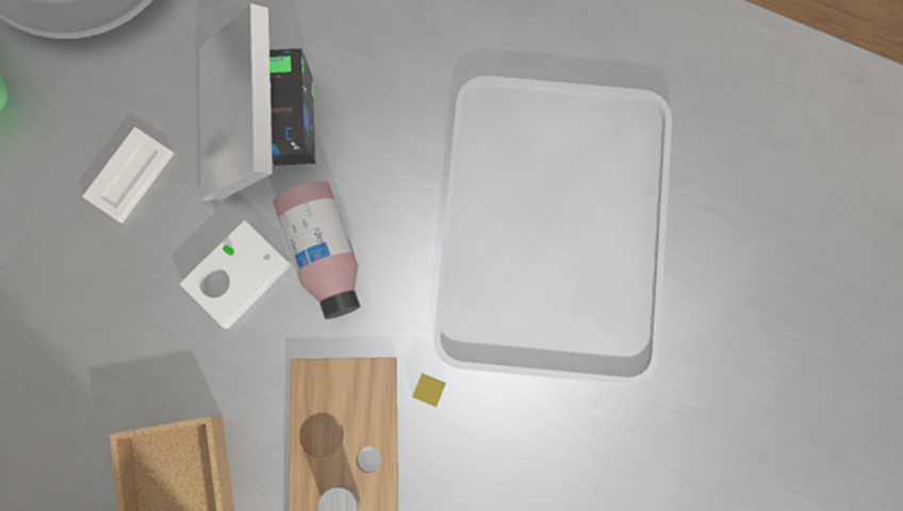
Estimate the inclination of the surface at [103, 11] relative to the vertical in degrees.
89
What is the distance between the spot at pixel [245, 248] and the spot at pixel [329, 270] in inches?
3
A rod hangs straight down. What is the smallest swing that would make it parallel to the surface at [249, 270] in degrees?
90
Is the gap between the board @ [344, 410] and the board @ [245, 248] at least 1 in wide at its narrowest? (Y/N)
Y.
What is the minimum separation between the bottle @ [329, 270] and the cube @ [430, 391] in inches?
3
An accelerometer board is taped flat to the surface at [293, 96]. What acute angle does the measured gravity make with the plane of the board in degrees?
90
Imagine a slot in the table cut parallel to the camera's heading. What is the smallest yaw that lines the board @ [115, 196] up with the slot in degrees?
33
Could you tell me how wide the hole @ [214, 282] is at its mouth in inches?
1
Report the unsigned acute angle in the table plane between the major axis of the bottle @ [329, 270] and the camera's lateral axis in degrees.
70
